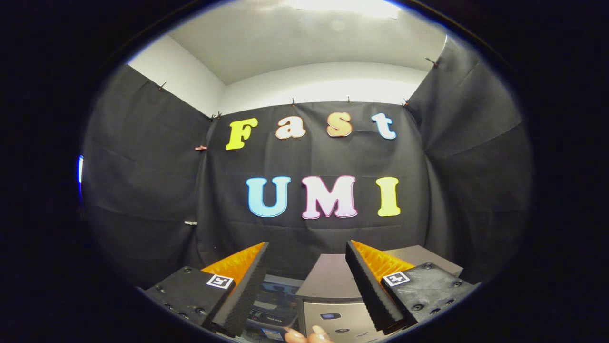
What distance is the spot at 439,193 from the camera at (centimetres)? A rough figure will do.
77 cm or so.
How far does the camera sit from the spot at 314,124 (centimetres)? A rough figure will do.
116 cm.
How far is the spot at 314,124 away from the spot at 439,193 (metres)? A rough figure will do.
~1.10 m
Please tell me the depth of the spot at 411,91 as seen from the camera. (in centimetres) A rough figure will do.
Somewhere near 130 cm.
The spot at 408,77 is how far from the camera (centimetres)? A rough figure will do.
It's about 139 cm away.
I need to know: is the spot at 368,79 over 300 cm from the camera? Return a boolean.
false
